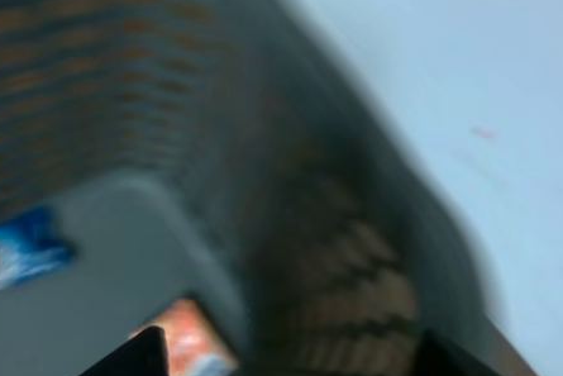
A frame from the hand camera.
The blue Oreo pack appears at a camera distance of 329 mm.
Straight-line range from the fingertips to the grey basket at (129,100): 259 mm.
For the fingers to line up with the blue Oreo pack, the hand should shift 222 mm to the left.
